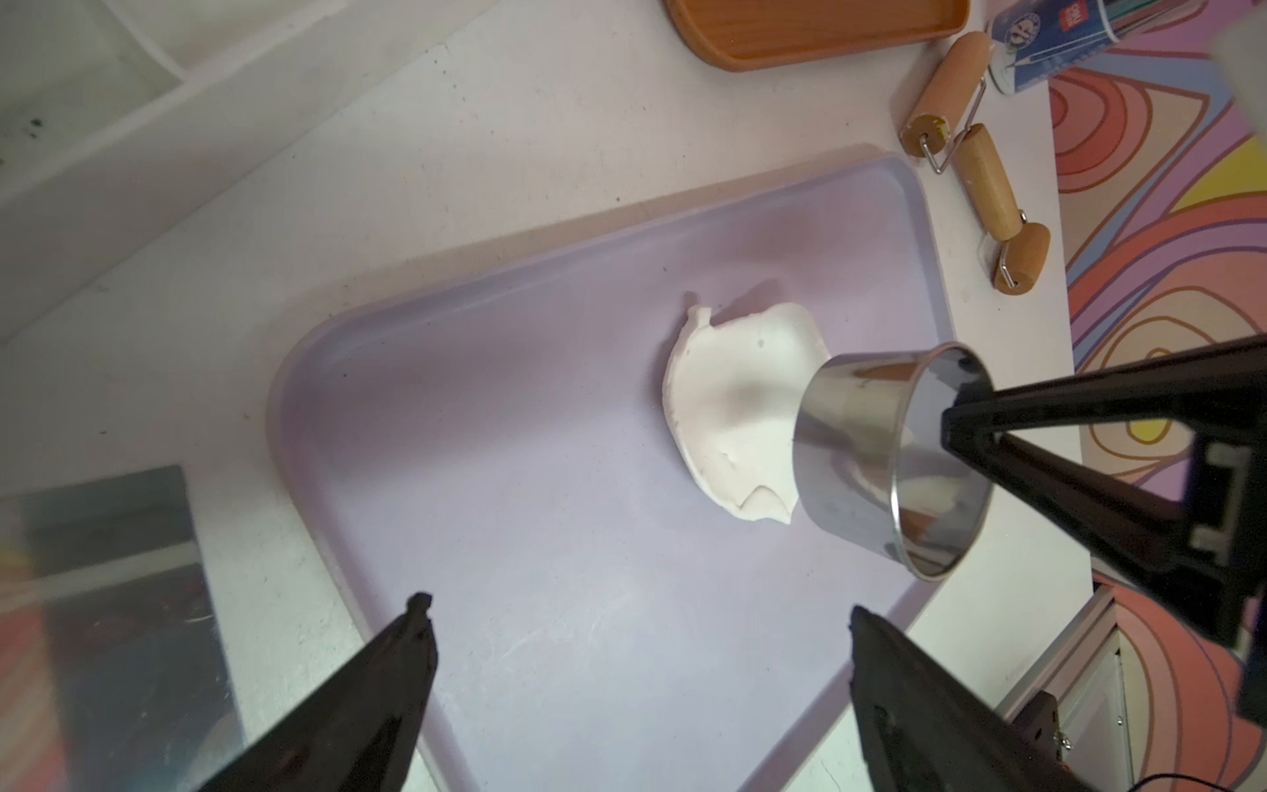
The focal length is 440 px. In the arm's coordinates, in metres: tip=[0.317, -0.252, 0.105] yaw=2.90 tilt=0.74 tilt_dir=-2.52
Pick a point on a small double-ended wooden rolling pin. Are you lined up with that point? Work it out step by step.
Small double-ended wooden rolling pin: pixel (973, 157)
Where the gripper would land if lowered vertically: (518, 544)
Offset right in the picture ≈ 0.331 m
Offset up in the picture ≈ 0.230 m
Picture right, in the arm's axes = (cos(yaw), sin(yaw)) = (cos(2.90), sin(2.90)) = (-0.971, 0.239)
Picture up, in the arm's axes = (-sin(yaw), cos(yaw)) = (-0.239, -0.971)
Move = offset right · picture right + offset up · picture up = 0.331 · (-0.971, 0.239) + 0.230 · (-0.239, -0.971) = (-0.376, -0.144) m
Target = tip + move = (0.317, -0.252) + (-0.376, -0.144) = (-0.059, -0.396) m
Length of the move = √((-0.376)² + (-0.144)²) = 0.403 m
Lined up (within 0.02 m)? 0.403 ≥ 0.02, so no
